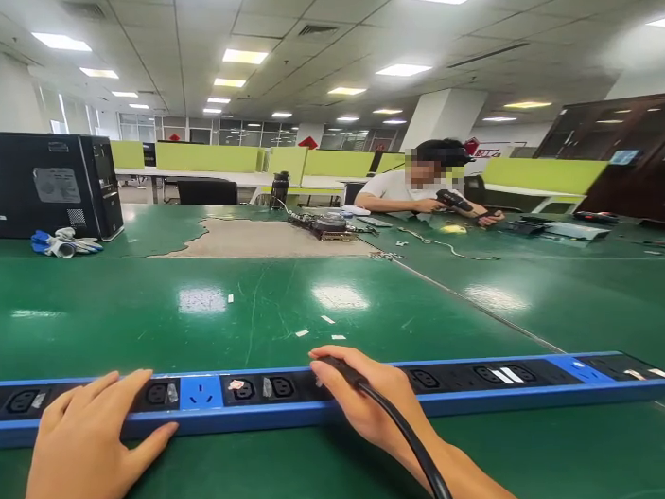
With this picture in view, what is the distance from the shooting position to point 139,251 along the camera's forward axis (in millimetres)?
724

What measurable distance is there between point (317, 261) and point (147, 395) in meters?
0.640

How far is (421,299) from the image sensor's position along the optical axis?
730 millimetres

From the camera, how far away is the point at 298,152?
9.804ft

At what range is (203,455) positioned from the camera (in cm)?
24.2

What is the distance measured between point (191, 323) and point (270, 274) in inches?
11.59

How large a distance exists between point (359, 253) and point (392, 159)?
15.049 ft

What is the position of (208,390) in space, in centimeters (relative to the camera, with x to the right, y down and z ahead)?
(-12.0, 19.2, 27.2)

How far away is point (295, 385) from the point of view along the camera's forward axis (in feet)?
1.035

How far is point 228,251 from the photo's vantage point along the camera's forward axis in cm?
82.0

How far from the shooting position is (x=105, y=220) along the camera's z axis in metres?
0.717

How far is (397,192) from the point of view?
6.321 ft

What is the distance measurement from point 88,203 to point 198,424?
0.793 meters

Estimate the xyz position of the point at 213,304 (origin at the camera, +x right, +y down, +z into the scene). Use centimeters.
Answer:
(-20.9, 13.3, 50.5)

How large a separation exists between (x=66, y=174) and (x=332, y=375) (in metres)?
0.875

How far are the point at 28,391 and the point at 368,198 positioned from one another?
168.9cm

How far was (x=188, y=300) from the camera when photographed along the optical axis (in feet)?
1.636

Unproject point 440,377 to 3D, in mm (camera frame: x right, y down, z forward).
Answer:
(119, 197, 397)
